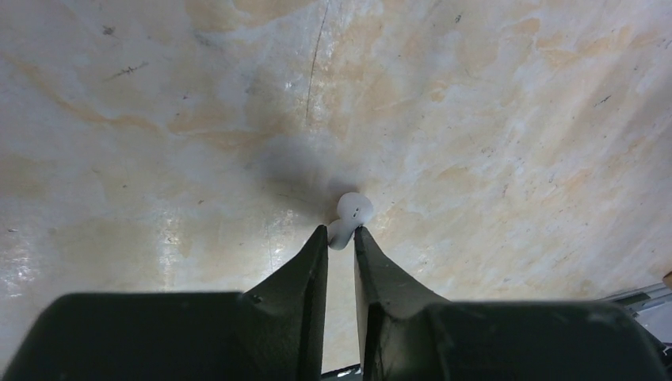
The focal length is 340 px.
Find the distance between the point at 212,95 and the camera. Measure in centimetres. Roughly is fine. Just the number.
11
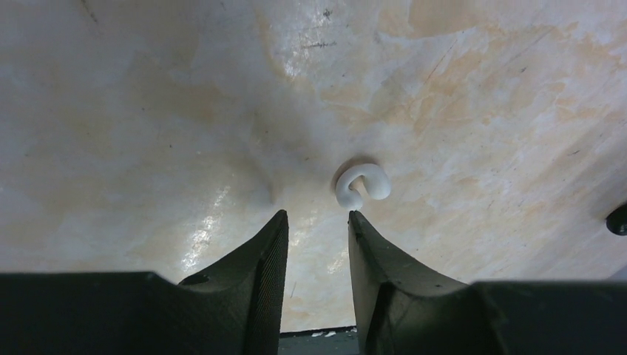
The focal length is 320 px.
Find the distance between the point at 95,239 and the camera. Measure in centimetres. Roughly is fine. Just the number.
13
